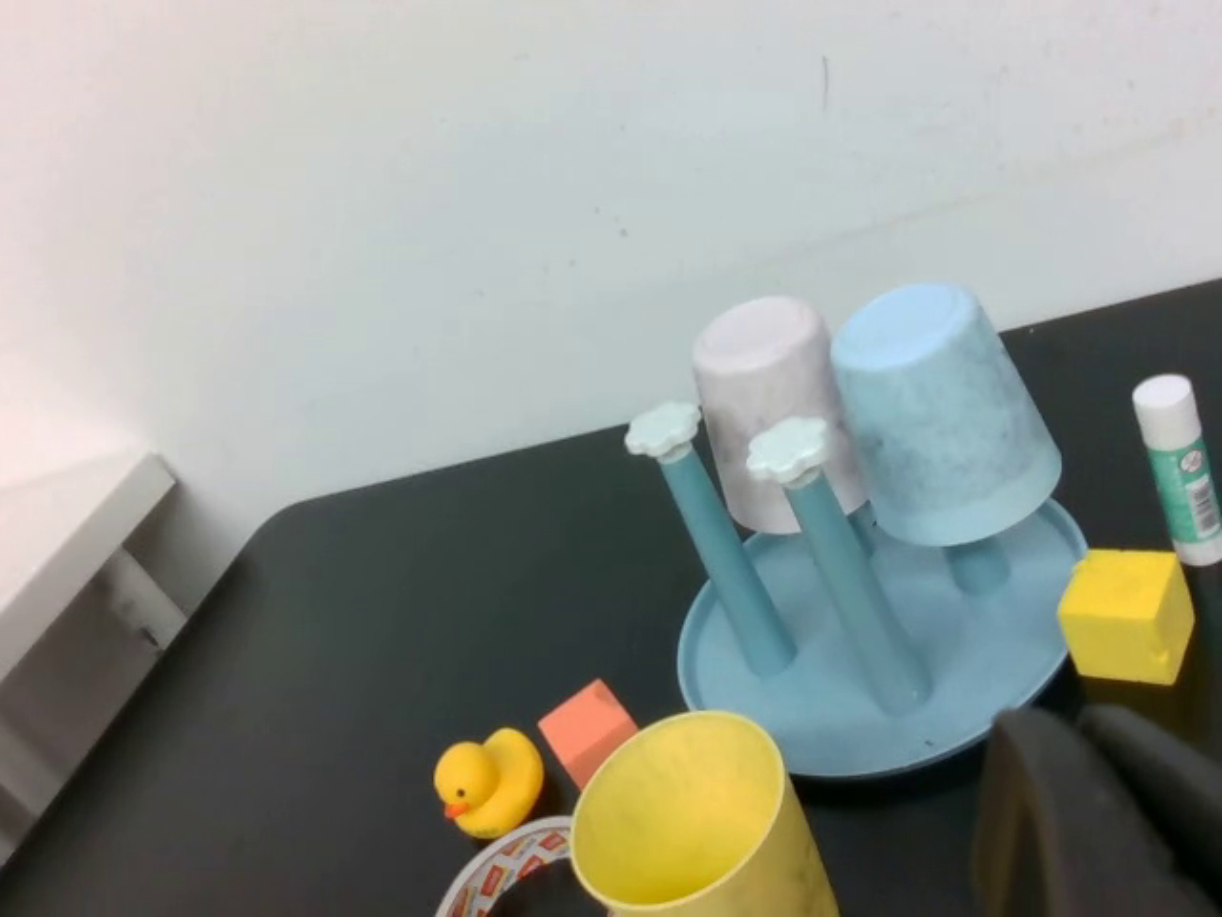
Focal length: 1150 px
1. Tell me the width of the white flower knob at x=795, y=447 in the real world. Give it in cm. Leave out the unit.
2.7
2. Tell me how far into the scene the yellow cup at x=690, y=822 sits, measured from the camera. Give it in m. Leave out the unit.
0.367
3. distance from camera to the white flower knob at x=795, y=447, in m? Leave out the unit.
0.360
